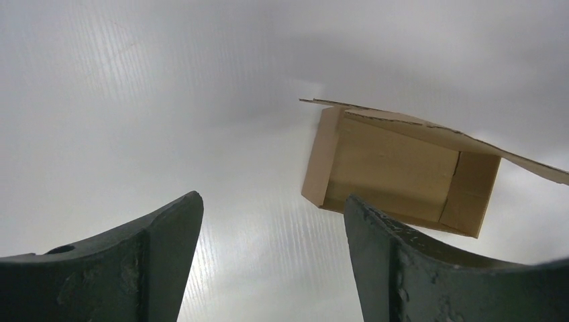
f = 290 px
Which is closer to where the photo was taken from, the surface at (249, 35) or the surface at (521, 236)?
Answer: The surface at (249, 35)
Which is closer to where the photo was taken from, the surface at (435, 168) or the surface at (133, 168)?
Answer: The surface at (133, 168)
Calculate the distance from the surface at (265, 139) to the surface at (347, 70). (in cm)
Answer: 11 cm
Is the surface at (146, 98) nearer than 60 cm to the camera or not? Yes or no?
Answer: Yes
